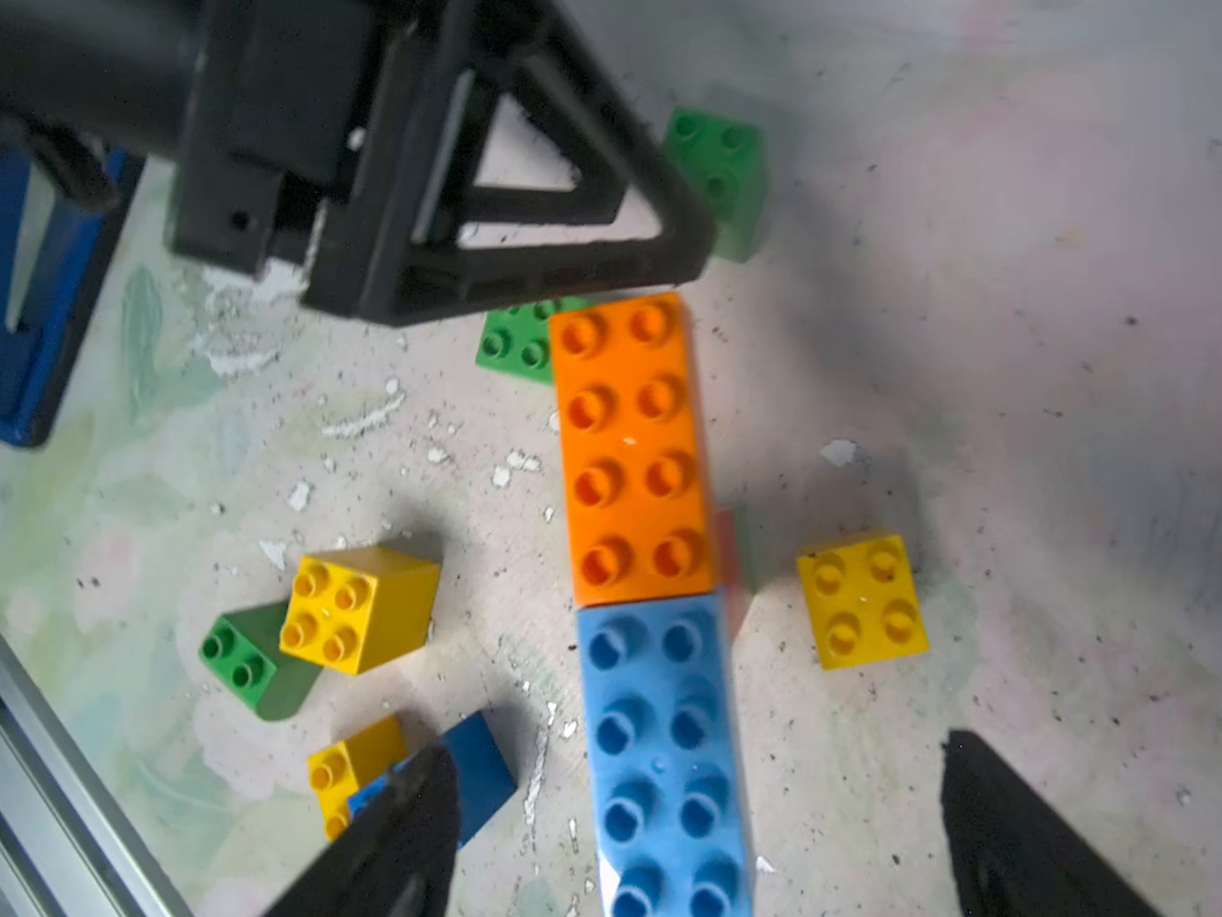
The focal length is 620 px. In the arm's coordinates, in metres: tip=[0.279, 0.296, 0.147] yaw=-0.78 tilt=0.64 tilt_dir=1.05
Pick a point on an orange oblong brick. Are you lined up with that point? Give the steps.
Orange oblong brick: at (635, 450)
Going straight down, the gripper lands at: (721, 696)
Error right in the image ~ -0.019 m
Error up in the image ~ 0.049 m
Image right, in the arm's axes = (cos(yaw), sin(yaw)) = (cos(-0.78), sin(-0.78)) = (0.711, -0.703)
Image up, in the arm's axes = (-sin(yaw), cos(yaw)) = (0.703, 0.711)
Move = error right * image right + error up * image up = -0.019 * (0.711, -0.703) + 0.049 * (0.703, 0.711) = (0.021, 0.048) m
Goal = tip + move = (0.279, 0.296) + (0.021, 0.048) = (0.300, 0.344) m
Distance to move = sqrt(0.021**2 + 0.048**2) = 0.052 m
Lined up (within 0.02 m)? 0.052 >= 0.02, so no
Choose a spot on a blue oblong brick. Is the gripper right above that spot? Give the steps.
Blue oblong brick: at (667, 765)
Going straight down, the gripper lands at: (721, 696)
Error right in the image ~ -0.011 m
Error up in the image ~ -0.013 m
Image right, in the arm's axes = (cos(yaw), sin(yaw)) = (cos(-0.78), sin(-0.78)) = (0.711, -0.703)
Image up, in the arm's axes = (-sin(yaw), cos(yaw)) = (0.703, 0.711)
Move = error right * image right + error up * image up = -0.011 * (0.711, -0.703) + (-0.013) * (0.703, 0.711) = (-0.017, -0.002) m
Goal = tip + move = (0.279, 0.296) + (-0.017, -0.002) = (0.262, 0.294) m
Distance to move = sqrt((-0.017)**2 + (-0.002)**2) = 0.017 m
Lined up (within 0.02 m)? 0.017 < 0.02, so yes
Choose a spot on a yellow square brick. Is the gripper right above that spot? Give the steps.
Yellow square brick: at (864, 603)
Going straight down, the gripper lands at: (721, 696)
Error right in the image ~ 0.035 m
Error up in the image ~ 0.012 m
Image right, in the arm's axes = (cos(yaw), sin(yaw)) = (cos(-0.78), sin(-0.78)) = (0.711, -0.703)
Image up, in the arm's axes = (-sin(yaw), cos(yaw)) = (0.703, 0.711)
Move = error right * image right + error up * image up = 0.035 * (0.711, -0.703) + 0.012 * (0.703, 0.711) = (0.033, -0.016) m
Goal = tip + move = (0.279, 0.296) + (0.033, -0.016) = (0.312, 0.280) m
Distance to move = sqrt(0.033**2 + (-0.016)**2) = 0.037 m
Lined up (within 0.02 m)? 0.037 >= 0.02, so no
